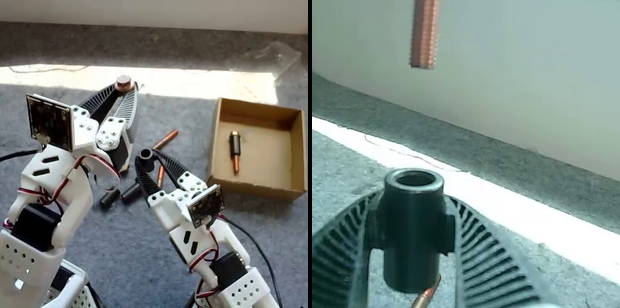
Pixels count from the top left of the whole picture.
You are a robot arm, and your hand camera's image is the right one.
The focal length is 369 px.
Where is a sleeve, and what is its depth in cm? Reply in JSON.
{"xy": [409, 230], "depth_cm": 11.5}
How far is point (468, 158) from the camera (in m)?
0.476
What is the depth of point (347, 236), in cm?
10.1
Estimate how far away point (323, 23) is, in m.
0.685
